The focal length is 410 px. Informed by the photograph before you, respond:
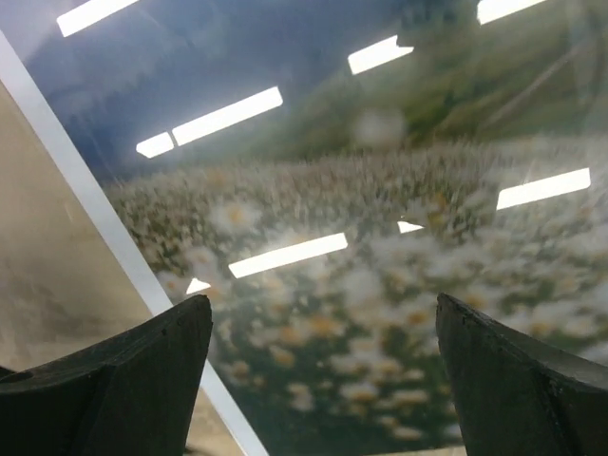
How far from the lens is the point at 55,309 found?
274mm

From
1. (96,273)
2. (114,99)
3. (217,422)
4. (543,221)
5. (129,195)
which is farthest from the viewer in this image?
(217,422)

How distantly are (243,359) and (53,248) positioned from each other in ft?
0.43

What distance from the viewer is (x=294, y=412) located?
0.25 m

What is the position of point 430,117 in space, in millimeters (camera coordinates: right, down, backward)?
(51, -44, -162)

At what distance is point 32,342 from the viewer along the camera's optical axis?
0.29 metres

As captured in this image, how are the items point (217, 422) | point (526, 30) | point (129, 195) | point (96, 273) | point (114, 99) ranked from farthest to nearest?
point (217, 422) → point (96, 273) → point (129, 195) → point (114, 99) → point (526, 30)

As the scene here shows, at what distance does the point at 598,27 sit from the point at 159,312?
0.25m

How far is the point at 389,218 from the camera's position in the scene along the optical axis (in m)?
0.18

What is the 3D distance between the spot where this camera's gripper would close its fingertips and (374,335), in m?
0.08

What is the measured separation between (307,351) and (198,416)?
0.356ft

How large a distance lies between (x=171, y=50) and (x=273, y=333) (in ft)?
0.49

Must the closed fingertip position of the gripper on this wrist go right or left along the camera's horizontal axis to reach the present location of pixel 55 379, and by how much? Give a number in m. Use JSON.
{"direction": "left", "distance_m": 0.050}

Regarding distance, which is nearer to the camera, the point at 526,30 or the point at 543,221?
the point at 526,30

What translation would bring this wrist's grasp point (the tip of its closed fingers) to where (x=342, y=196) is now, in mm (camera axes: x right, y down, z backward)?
(10, -43, -38)

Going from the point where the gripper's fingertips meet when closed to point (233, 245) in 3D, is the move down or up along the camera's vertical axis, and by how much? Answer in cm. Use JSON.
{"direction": "up", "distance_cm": 1.9}

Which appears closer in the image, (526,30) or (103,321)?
(526,30)

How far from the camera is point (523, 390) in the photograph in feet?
0.26

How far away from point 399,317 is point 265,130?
0.11m

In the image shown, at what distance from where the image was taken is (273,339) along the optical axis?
0.23 m

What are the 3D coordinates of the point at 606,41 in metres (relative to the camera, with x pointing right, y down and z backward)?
(0.105, -0.065, -0.136)

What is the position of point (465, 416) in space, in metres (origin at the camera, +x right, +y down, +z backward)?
(0.046, 0.054, -0.114)

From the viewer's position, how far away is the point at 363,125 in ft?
0.56

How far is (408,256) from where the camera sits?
189 mm

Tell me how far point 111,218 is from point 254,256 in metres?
0.08

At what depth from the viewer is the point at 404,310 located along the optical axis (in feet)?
0.66

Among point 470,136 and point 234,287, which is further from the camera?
point 234,287
